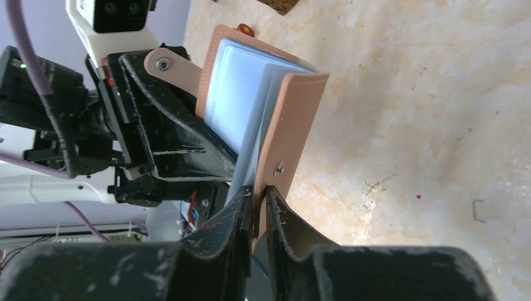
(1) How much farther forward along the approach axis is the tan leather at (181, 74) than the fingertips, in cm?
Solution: 9.4 centimeters
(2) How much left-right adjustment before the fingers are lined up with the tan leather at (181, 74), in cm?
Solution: left: 5.8 centimeters
